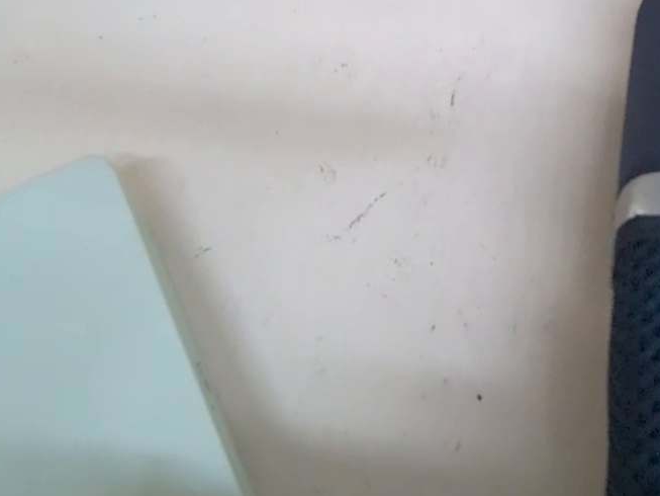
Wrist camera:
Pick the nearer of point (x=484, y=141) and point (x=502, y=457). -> point (x=502, y=457)
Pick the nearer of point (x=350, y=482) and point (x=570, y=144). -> point (x=350, y=482)
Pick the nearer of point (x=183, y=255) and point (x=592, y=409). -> point (x=592, y=409)
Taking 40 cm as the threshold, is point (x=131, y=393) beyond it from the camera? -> no
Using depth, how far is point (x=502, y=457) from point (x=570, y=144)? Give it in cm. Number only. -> 8.3
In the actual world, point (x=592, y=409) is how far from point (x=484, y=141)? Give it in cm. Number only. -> 7.6
